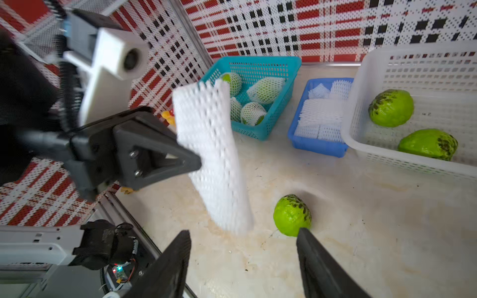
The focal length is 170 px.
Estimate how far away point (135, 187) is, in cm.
18.1
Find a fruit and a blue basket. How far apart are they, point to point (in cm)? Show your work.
Fruit: at (292, 215), depth ≈ 31.1 cm
Blue basket: at (254, 68), depth ≈ 59.5 cm
Gap in the image plane ≈ 38.1 cm
Depth gap = 59.5 - 31.1 = 28.4 cm
Total distance = √(gap in the image plane² + depth gap²) = √(38.1² + 28.4²) = 47.5 cm
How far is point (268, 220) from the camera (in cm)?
39.0
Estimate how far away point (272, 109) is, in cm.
41.5
